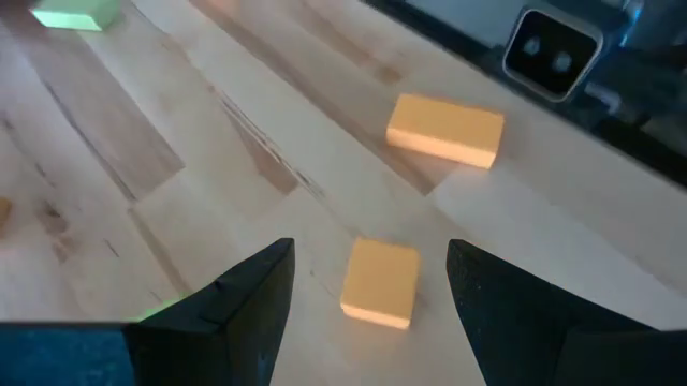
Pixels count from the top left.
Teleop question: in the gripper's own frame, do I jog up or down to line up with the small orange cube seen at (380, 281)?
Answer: down
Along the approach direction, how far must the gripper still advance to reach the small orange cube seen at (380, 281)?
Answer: 2.8 cm
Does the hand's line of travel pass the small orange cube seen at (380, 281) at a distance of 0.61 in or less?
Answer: no
